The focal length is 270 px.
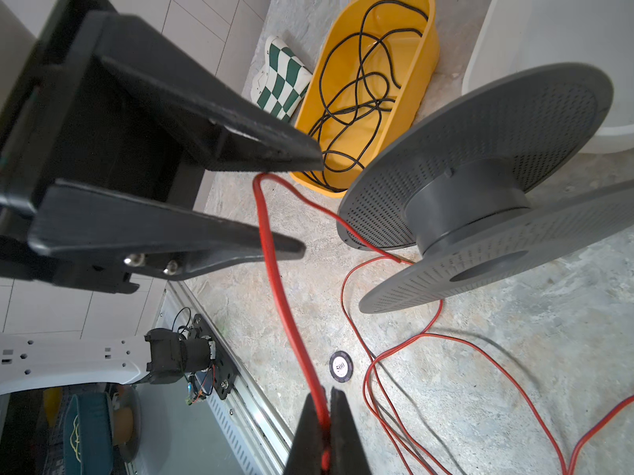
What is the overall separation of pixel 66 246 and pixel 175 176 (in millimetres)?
63

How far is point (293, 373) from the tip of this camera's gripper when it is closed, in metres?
0.372

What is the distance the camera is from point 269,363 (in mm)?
467

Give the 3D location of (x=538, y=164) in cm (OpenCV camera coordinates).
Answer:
(16.2, -4.9, 19.2)

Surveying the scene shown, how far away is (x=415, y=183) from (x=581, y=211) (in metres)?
0.091

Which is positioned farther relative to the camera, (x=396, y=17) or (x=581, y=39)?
(x=396, y=17)

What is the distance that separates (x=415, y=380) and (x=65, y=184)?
341 millimetres

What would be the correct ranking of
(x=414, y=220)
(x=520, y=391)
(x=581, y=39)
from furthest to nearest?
(x=581, y=39)
(x=520, y=391)
(x=414, y=220)

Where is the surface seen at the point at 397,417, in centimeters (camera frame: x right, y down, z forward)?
(9.6, 20.1, 30.1)

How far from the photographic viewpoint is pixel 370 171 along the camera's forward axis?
0.163m

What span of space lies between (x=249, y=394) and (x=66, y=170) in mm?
489

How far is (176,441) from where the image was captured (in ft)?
2.036

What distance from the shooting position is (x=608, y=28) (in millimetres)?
249

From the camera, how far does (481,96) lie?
0.135 meters

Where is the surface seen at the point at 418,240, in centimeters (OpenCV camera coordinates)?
(7.7, 0.4, 19.9)

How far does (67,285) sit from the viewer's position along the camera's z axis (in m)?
0.116

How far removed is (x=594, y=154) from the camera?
0.239m

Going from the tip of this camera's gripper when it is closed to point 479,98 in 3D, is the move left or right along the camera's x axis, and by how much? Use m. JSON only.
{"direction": "right", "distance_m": 0.079}

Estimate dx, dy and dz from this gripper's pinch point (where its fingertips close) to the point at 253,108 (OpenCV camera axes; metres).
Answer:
(-0.026, -0.100, 0.011)

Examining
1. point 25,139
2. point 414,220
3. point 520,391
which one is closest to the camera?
point 25,139

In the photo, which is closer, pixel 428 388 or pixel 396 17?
pixel 428 388

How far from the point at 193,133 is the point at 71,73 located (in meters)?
0.040

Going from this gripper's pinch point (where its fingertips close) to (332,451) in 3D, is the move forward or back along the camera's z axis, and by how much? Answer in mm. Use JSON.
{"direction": "back", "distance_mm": 26}

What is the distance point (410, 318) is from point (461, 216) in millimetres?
183

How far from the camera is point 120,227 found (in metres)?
0.085

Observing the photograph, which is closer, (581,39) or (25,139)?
(25,139)

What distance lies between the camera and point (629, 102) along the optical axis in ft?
0.753
